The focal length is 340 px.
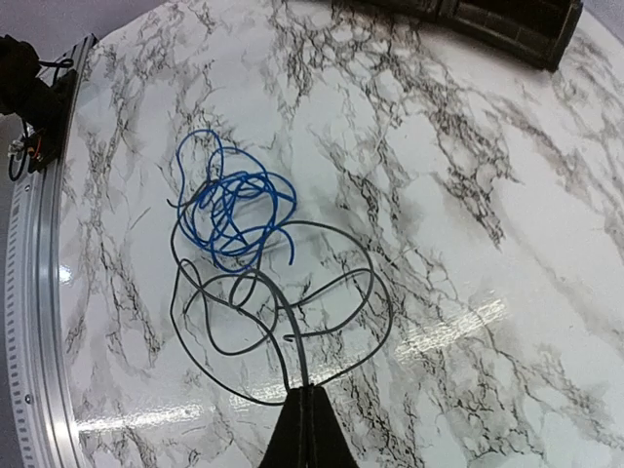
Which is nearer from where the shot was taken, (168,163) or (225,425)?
(225,425)

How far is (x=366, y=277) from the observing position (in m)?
0.22

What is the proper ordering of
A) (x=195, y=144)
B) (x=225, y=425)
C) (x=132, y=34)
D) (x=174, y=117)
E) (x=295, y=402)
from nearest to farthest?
(x=295, y=402)
(x=225, y=425)
(x=195, y=144)
(x=174, y=117)
(x=132, y=34)

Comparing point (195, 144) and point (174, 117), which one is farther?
point (174, 117)

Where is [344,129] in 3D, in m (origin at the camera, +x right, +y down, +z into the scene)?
(0.033, -0.083, 0.264)

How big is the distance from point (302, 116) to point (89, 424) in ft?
1.10

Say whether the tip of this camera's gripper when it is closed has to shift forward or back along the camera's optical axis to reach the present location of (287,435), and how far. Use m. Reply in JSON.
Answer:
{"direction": "back", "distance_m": 0.026}

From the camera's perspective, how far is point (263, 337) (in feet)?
0.72

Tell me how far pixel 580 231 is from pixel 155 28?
0.57 m

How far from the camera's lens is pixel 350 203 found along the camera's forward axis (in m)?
0.24

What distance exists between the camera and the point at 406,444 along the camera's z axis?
0.18 m

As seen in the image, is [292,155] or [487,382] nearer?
[487,382]

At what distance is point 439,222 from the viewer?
0.22m

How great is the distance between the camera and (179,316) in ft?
0.79

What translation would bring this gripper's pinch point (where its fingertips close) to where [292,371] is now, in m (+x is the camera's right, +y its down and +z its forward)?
(-0.008, 0.040, 0.115)

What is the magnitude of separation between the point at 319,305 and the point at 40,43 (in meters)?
0.72

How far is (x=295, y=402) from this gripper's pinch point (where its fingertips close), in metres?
0.01

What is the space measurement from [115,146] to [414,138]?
0.31m

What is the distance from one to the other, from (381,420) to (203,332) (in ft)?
0.45

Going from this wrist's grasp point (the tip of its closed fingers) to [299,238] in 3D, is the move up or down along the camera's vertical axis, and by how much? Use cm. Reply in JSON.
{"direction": "up", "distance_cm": 4.7}

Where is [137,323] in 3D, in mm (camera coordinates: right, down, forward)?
(-136, 75, 246)

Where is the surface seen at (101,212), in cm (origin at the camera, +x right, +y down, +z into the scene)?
(-20.4, -2.0, 29.7)

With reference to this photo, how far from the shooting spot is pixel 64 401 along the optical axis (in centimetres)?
23.7

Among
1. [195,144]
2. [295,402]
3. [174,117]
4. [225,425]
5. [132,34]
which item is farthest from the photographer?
[132,34]

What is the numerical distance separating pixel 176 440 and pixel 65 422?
0.14 meters

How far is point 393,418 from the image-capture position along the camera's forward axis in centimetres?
18.4

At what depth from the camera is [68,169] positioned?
34.1cm
